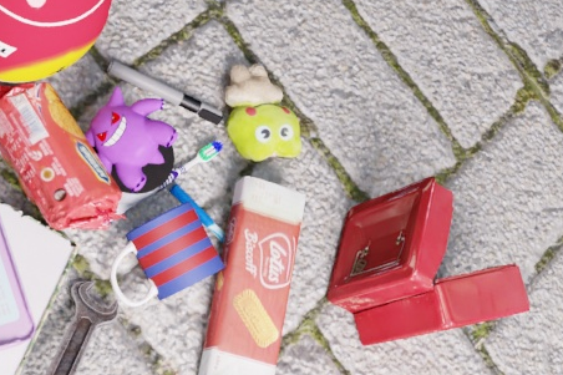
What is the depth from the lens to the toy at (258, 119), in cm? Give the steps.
Edges: (256, 63), (256, 162)
Real size across the line of sight: about 11.1 cm
Size in the image = 162 - 63 = 99 px
Focal length: about 1140 px
Depth = focal length * real size / size in the image = 1140 * 11.1 / 99 = 127.8 cm
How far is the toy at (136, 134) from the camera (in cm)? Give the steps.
Edges: (120, 87), (120, 190)
Real size across the line of sight: about 10.2 cm
Size in the image = 190 - 87 = 103 px
Depth = focal length * real size / size in the image = 1140 * 10.2 / 103 = 112.9 cm
